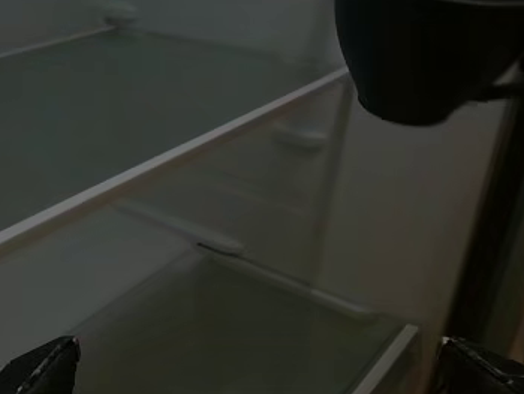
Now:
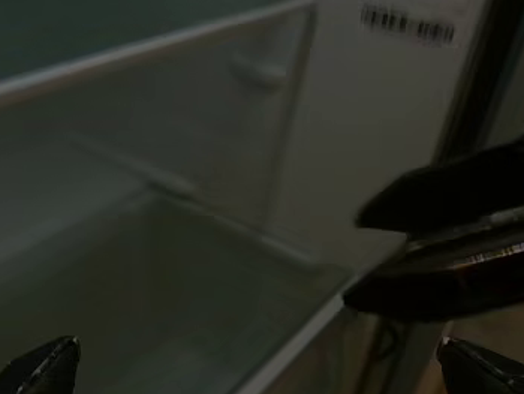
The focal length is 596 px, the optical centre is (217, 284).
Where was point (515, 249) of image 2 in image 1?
moved
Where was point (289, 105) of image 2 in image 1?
[332, 165]
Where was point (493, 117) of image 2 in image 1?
out of view
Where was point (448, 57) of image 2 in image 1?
[485, 114]
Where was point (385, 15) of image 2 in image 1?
hidden
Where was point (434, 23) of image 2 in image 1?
hidden
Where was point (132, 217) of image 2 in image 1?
[184, 279]
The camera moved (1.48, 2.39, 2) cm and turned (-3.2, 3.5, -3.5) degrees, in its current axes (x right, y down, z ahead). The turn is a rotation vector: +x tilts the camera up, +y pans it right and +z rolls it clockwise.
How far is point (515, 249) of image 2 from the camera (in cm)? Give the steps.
Same point in image 1: it moved, so can't triangulate
Estimated depth ≈ 16.2 cm
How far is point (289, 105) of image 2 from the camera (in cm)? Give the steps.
Same point in image 1: (332, 165)
Lens distortion: small
Corrected for the turn = (332, 165) rotated by (3.2, -3.5, 3.5) degrees = (304, 138)
Shift in y = 138 − 105 = 33 px
Pixels from centre = 138 − 284 = -146 px
Depth = (focal length × move down − pixels from centre × move ahead) ÷ shift = (596 × 2.39 − (-146) × 2) ÷ 33 = (1424.44 − (-292)) ÷ 33 = 1716.44 ÷ 33 = 52.0 cm
